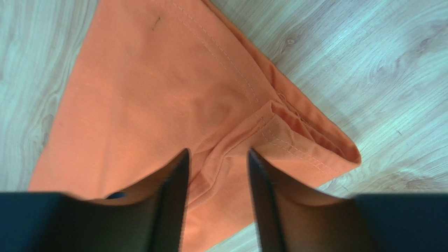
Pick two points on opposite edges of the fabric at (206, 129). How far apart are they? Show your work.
Physical size ≈ 22.7 cm
Edges: (70, 76), (330, 179)
Size in the image = sqrt((330 - 70)^2 + (179 - 76)^2) = 280 px
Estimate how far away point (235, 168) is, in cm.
18.3
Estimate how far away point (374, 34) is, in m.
0.126
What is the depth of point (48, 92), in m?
0.205
